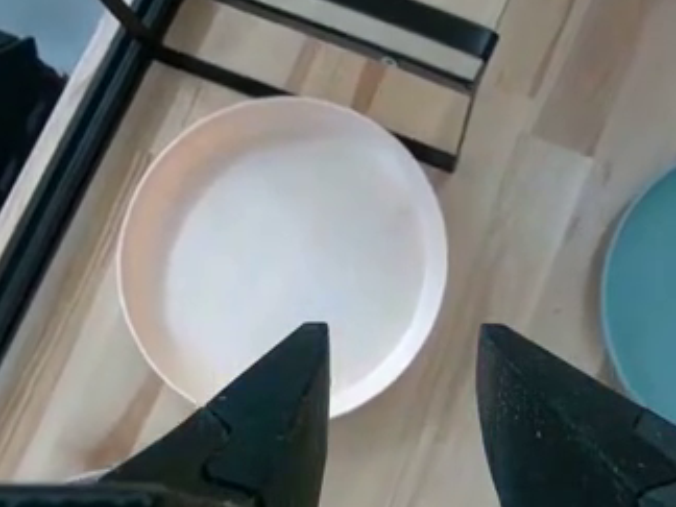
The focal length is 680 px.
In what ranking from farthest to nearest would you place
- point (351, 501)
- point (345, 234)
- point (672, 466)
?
1. point (345, 234)
2. point (351, 501)
3. point (672, 466)

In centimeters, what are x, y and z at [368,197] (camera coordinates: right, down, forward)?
(1.8, -3.4, 40.1)

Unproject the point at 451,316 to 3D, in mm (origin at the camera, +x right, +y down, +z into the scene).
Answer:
(65, 36, 386)

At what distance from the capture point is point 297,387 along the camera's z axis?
0.265ft

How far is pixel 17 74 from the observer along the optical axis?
3.259 feet

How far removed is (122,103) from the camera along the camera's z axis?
16.54 inches

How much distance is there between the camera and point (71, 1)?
139.0 cm

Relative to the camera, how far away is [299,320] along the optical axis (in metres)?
0.392

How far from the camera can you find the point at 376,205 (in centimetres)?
39.9

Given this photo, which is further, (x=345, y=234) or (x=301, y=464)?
(x=345, y=234)

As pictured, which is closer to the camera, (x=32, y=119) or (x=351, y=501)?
(x=351, y=501)

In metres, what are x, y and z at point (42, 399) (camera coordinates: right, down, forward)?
(-0.172, 0.085, 0.398)

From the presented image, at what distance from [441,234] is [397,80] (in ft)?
0.346

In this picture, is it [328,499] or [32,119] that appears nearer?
[328,499]

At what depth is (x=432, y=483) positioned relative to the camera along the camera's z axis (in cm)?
37.1

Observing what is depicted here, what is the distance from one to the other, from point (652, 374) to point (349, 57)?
256 millimetres

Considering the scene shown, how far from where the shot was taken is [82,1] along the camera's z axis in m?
1.387

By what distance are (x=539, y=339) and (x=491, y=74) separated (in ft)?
0.531

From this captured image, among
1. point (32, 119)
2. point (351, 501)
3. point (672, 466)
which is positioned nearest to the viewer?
point (672, 466)

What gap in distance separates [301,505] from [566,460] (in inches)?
1.17

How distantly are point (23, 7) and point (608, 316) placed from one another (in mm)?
1415

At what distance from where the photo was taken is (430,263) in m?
0.383

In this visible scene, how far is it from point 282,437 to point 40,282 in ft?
1.256
